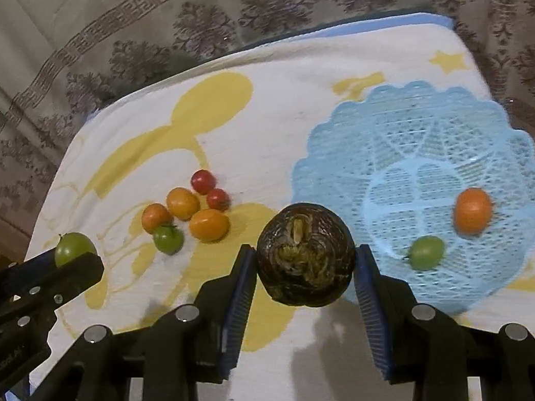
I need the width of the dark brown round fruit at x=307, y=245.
3.7 cm
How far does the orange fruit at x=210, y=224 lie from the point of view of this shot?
31.8 cm
